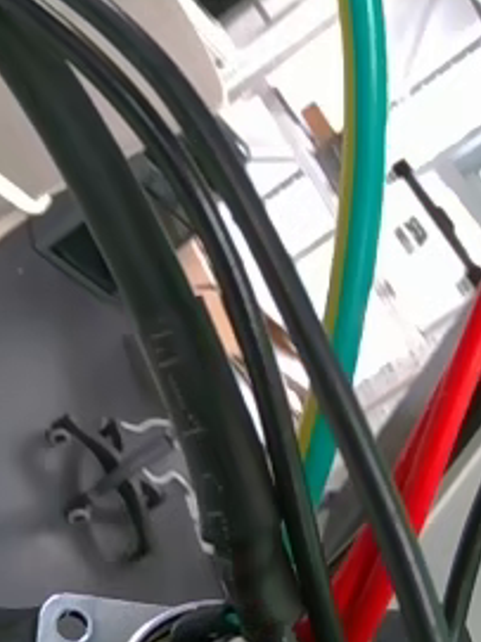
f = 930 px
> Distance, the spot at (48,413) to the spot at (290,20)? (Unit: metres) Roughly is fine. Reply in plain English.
Straight-line distance, the spot at (48,413) to the spot at (290,20): 1.2 m.
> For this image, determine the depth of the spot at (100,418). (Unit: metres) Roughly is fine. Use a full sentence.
From the viewpoint of this photo, the spot at (100,418) is 2.5 m away.
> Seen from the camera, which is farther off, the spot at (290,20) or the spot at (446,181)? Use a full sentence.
Of the spot at (290,20) and the spot at (446,181), the more remote from the camera is the spot at (446,181).
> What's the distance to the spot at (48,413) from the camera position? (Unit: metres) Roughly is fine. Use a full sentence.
The distance between the lens and the spot at (48,413) is 2.3 m.
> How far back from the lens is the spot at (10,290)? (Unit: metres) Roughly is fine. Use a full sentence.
The spot at (10,290) has a depth from the camera of 2.4 m.
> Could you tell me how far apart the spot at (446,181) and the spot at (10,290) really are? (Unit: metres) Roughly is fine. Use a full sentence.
In the real scene, the spot at (446,181) and the spot at (10,290) are separated by 1.4 m, point to point.
